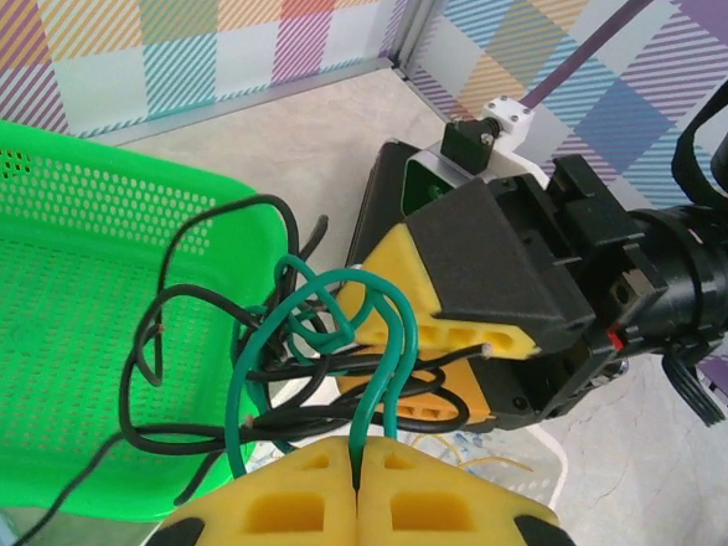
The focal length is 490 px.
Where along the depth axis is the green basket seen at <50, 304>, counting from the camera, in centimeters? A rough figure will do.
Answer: 40 cm
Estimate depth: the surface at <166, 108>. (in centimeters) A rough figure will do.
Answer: 57 cm
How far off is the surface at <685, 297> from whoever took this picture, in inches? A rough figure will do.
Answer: 7 in
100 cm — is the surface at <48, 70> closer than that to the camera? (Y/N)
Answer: Y
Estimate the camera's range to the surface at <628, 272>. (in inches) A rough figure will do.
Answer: 6 in
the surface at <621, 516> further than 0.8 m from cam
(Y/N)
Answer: N
